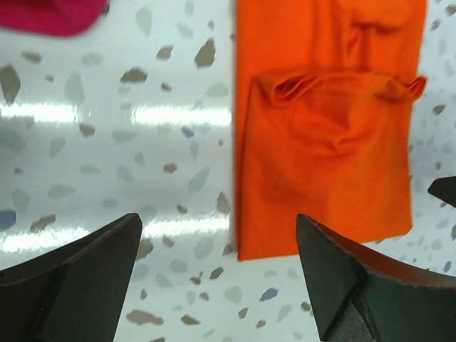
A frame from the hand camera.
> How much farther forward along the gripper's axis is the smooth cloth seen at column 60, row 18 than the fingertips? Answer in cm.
11.5 cm along the approach axis.
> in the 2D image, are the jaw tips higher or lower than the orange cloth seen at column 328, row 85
The jaw tips are lower in the 2D image.
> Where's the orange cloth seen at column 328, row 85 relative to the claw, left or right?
The orange cloth seen at column 328, row 85? right.
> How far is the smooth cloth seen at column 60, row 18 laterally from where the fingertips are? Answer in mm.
103 mm left to line up with the smooth cloth seen at column 60, row 18.
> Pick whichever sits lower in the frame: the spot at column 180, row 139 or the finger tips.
In the frame, the finger tips appear lower than the spot at column 180, row 139.
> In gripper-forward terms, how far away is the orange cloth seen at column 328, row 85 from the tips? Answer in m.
About 0.114 m, forward only.
